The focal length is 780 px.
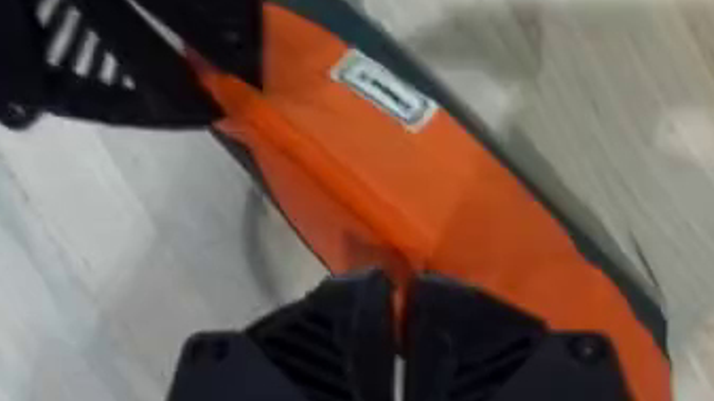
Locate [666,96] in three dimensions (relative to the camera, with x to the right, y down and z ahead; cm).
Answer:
(12.4, -4.2, 30.8)

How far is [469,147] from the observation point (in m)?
0.256

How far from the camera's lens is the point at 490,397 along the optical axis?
0.495 feet

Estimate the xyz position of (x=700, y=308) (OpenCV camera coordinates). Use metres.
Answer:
(0.146, 0.046, 0.321)

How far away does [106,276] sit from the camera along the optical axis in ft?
1.195

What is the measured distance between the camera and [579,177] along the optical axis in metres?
0.320

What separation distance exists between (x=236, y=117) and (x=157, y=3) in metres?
0.048

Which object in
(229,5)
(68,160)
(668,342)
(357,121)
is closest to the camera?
(229,5)

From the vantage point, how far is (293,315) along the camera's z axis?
175mm

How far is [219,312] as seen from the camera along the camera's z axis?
14.11 inches

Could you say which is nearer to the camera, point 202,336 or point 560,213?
point 202,336

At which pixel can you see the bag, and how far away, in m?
(469,225), 0.232 m

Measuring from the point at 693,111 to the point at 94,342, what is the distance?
28.7 cm

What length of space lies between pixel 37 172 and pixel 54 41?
0.563 feet

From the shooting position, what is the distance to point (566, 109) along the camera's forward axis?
31.6cm

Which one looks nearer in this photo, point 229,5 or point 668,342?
point 229,5

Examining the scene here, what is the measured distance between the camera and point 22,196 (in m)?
0.363

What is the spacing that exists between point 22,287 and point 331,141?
20.6 cm
